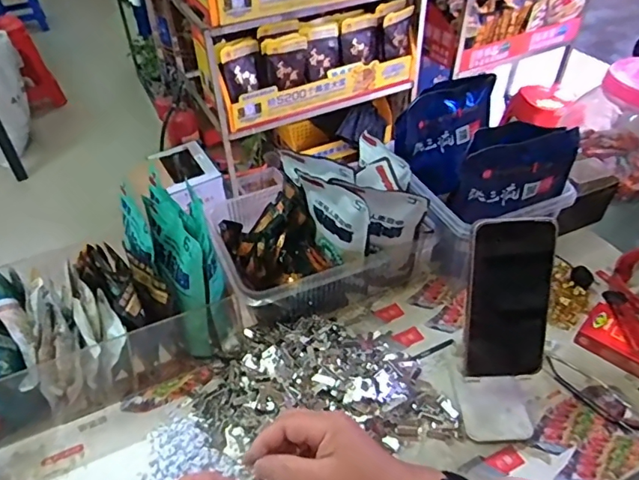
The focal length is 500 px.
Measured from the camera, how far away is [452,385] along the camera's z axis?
527 mm

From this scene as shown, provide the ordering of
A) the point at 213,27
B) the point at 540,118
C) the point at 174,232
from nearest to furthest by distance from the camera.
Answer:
the point at 174,232
the point at 213,27
the point at 540,118

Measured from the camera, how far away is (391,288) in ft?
2.08

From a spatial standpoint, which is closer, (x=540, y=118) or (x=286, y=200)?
(x=286, y=200)

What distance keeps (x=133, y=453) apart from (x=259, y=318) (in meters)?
0.20

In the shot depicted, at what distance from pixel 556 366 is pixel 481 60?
1735 mm

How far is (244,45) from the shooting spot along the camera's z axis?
5.424ft

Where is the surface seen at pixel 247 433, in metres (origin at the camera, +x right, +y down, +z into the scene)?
(-0.071, 0.191, 0.488)

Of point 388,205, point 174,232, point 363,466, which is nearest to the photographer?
point 363,466

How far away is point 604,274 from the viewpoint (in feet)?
2.07

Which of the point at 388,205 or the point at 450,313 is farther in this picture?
the point at 450,313

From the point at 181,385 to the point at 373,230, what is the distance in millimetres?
276

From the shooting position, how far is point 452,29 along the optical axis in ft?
6.52

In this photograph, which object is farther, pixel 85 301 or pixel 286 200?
pixel 286 200

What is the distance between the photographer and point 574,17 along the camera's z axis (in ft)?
6.62

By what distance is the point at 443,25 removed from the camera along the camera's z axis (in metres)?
1.98

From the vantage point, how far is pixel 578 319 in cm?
58.9

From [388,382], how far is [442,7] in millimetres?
1776

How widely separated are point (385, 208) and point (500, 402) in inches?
9.11

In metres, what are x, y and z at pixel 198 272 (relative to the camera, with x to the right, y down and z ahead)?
(-0.116, 0.031, 0.468)

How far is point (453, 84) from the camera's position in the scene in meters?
0.62

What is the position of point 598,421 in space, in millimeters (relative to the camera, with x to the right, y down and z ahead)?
(274, 179, 502)

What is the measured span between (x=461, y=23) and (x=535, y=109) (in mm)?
491
